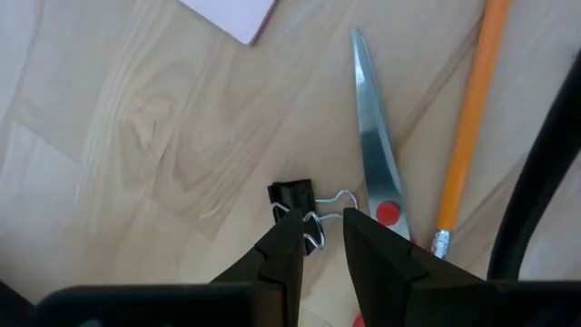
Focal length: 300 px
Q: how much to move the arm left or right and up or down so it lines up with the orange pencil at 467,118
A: 6.2 centimetres right, 3.3 centimetres up
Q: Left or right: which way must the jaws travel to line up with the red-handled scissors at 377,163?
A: Right
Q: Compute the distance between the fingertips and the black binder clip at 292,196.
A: Approx. 3.6 centimetres
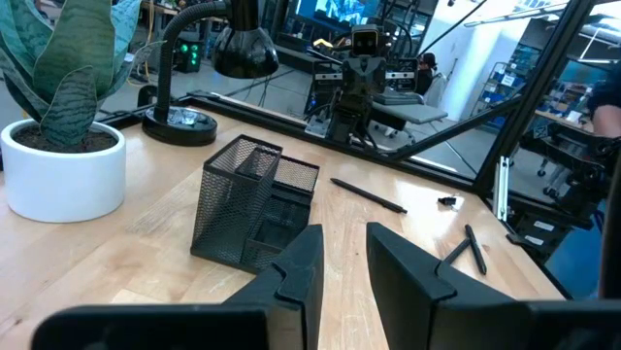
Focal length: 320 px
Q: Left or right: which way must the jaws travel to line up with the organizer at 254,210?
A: Left
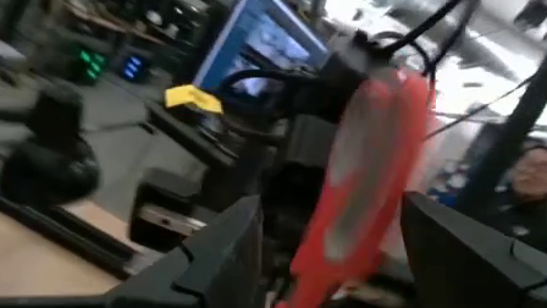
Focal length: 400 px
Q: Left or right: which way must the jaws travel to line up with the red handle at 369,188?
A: Right
